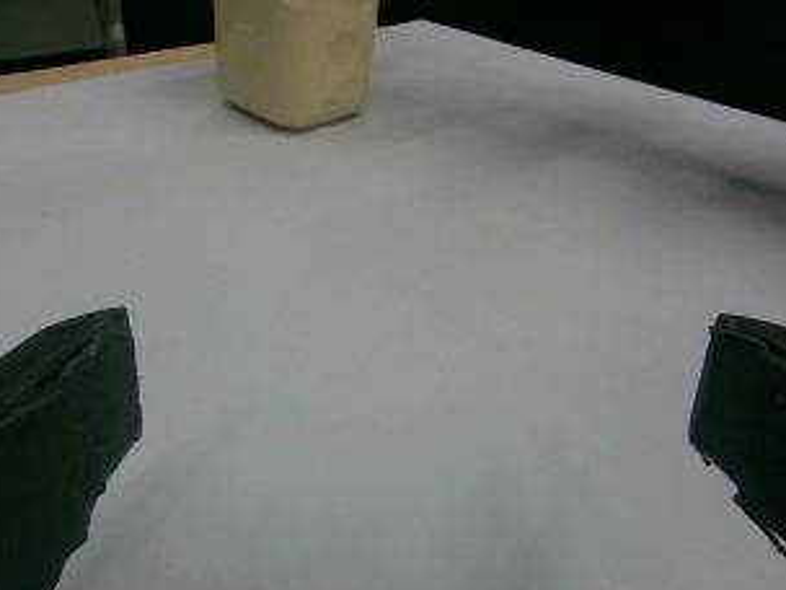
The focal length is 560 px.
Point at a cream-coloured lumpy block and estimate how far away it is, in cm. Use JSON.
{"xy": [296, 45], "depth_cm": 32.6}
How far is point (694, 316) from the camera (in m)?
0.253
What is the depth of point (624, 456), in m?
0.186
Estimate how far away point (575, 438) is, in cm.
19.0
